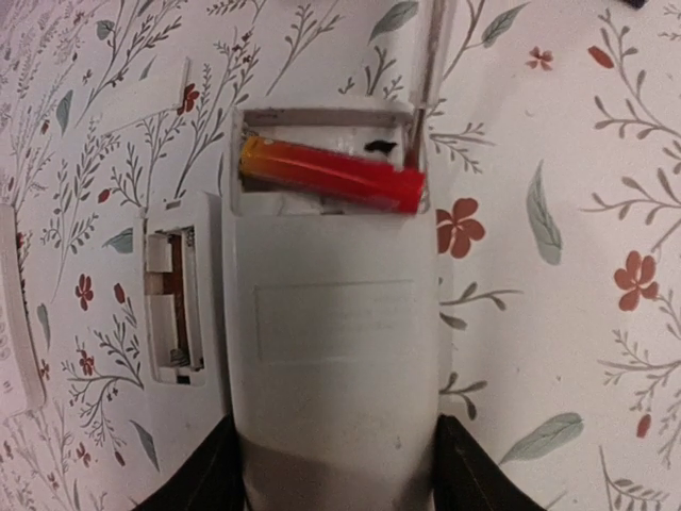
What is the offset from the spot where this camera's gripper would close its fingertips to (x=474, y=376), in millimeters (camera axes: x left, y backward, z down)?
(-40, -6, -14)

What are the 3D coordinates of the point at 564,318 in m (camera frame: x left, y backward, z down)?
(-0.068, -0.093, 0.020)

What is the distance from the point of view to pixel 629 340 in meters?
0.086

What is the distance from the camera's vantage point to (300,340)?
8.4 cm

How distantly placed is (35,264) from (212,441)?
0.181 metres

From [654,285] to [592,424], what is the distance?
4.8cm

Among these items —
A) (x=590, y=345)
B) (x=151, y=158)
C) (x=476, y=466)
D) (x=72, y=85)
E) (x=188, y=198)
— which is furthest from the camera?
(x=72, y=85)

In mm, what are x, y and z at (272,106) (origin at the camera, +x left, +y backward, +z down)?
(18, -93, -39)

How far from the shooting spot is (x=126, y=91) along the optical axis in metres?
0.155

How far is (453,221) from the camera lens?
106mm

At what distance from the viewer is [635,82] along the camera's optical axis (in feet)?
0.296

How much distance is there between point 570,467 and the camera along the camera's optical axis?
86 millimetres

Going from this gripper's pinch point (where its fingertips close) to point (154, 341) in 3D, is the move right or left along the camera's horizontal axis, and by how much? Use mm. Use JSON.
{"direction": "left", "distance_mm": 62}

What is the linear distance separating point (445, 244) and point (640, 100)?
92 millimetres

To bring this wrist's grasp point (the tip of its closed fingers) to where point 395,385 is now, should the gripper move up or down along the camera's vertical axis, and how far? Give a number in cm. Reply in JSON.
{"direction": "up", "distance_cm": 1.9}

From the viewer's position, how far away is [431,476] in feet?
0.274

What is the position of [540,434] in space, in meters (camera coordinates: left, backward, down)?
(-0.063, -0.091, 0.057)

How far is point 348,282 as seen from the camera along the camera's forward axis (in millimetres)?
86

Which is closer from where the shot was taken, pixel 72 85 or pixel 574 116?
pixel 574 116

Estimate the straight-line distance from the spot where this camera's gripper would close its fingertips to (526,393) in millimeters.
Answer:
57

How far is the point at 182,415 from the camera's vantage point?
0.336ft

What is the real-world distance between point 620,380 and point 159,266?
0.158 m

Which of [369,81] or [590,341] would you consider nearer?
[590,341]

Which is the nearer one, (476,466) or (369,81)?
(476,466)

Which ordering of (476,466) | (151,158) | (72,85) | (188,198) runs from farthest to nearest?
(72,85) → (151,158) → (188,198) → (476,466)

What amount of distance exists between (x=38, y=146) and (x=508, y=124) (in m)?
0.268

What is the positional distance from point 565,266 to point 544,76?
65mm
